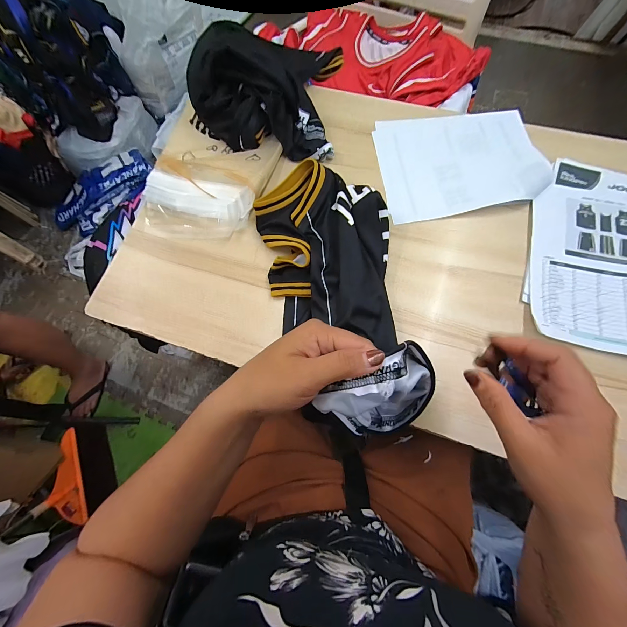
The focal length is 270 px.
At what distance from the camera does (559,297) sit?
40.1 centimetres

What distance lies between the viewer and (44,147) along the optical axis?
1204 millimetres

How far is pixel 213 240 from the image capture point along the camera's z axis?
18.67 inches

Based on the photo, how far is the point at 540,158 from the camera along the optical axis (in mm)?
470

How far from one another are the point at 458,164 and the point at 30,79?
1.68 m

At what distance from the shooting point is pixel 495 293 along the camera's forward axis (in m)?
0.42

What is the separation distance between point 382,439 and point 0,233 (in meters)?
1.58

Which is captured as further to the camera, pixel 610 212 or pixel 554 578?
pixel 610 212

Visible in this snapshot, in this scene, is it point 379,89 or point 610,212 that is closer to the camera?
point 610,212

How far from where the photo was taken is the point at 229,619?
0.16 metres

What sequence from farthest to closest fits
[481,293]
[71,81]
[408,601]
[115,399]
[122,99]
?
[122,99]
[71,81]
[115,399]
[481,293]
[408,601]

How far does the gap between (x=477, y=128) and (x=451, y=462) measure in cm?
61.1

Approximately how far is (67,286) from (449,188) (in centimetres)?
156.0

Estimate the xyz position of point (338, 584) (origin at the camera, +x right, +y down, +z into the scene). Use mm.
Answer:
(18, 190, 188)

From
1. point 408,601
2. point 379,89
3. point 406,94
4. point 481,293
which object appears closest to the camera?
point 408,601

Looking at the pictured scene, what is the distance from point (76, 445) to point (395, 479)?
3.360 ft

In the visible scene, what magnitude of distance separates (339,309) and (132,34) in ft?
5.96

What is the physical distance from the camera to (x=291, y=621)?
16.0 cm

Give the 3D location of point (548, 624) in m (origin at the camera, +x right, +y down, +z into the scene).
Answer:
(0.186, 0.246, 0.212)

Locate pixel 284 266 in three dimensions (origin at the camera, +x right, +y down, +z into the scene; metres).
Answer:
(-0.045, -0.075, 0.422)

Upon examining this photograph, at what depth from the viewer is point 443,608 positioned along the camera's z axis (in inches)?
7.39

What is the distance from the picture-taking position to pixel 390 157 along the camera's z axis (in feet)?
1.66
